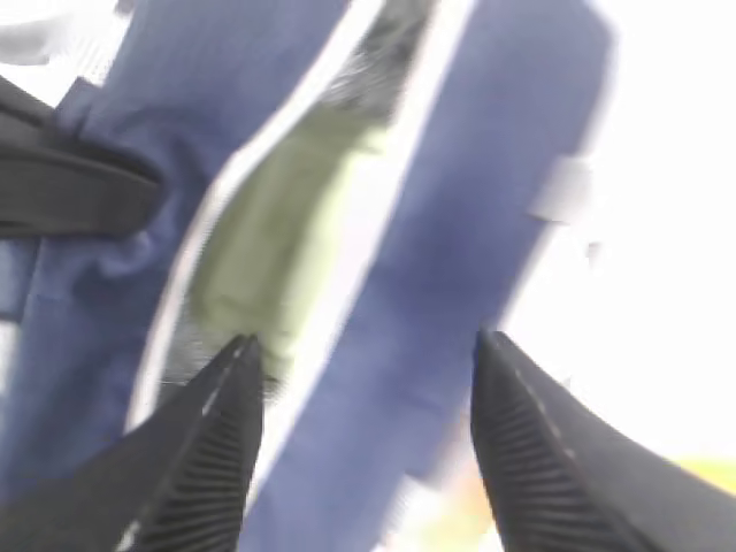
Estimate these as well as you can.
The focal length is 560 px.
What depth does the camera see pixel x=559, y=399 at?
3.6 inches

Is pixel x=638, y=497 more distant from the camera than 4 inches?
no

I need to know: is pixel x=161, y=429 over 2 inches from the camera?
yes

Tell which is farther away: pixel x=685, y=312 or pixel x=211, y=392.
pixel x=685, y=312

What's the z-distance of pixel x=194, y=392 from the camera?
3.7 inches

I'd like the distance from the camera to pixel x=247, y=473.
4.2 inches

